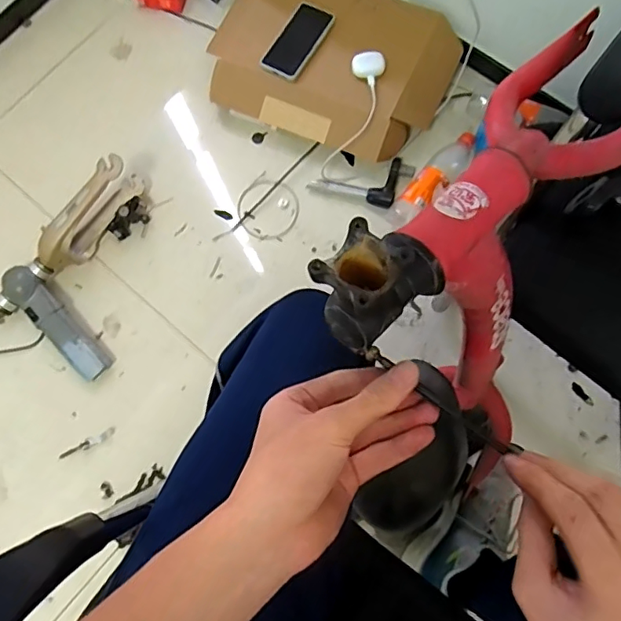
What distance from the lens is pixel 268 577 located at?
285 mm

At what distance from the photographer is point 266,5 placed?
1.056 metres

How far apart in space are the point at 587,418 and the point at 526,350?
0.148 meters

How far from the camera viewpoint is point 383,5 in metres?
1.025

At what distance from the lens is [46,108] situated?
3.674 feet

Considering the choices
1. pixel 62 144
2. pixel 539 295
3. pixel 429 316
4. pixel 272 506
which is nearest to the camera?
pixel 272 506

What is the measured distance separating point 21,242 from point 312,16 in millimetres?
699

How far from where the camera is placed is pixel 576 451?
36.23 inches

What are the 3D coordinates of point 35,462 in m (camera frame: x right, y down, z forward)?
(-0.483, 0.267, 0.966)

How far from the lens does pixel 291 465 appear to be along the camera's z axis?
0.963 ft

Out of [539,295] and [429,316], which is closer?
[539,295]

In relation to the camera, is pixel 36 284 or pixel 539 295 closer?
pixel 539 295

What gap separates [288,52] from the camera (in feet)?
3.369

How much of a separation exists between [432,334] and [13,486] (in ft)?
2.561

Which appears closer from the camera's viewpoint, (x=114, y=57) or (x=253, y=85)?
(x=253, y=85)

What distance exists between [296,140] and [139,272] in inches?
15.74

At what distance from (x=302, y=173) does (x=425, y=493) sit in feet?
2.243

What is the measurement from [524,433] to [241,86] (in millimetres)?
835

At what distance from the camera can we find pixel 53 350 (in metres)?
1.015

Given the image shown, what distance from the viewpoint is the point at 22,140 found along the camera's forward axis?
1103mm

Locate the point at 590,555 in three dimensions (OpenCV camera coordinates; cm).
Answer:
(12.5, 10.9, 24.4)

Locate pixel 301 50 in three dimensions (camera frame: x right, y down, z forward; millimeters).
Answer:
(-16, -489, 1025)

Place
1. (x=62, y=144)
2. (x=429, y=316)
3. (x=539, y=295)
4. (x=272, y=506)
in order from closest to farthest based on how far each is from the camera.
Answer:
(x=272, y=506) < (x=539, y=295) < (x=429, y=316) < (x=62, y=144)
